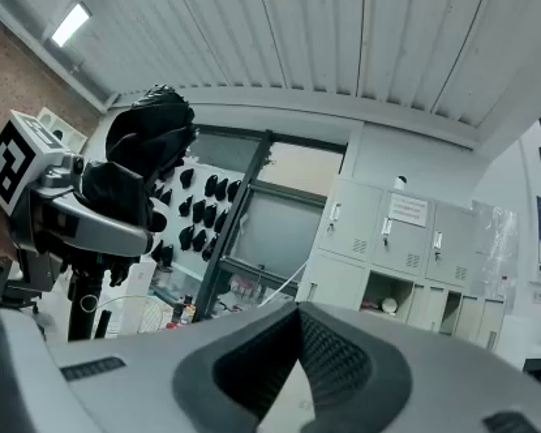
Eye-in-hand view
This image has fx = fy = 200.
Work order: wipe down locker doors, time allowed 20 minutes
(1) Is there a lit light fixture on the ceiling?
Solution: Yes, there is.
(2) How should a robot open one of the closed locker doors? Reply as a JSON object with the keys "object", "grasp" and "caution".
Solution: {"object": "locker door", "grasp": "take hold of the handle on the door", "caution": "pull gently, and stop if the door is locked"}
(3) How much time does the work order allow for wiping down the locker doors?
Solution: 20 minutes
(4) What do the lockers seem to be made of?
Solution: They seem to be made of painted metal.
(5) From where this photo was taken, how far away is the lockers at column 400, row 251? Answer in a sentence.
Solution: It's roughly 88 cm from the lens.
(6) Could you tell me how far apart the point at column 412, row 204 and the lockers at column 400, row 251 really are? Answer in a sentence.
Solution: It's about 27 cm.
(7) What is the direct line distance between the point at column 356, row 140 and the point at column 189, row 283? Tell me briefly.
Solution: Best guess: 223 cm.
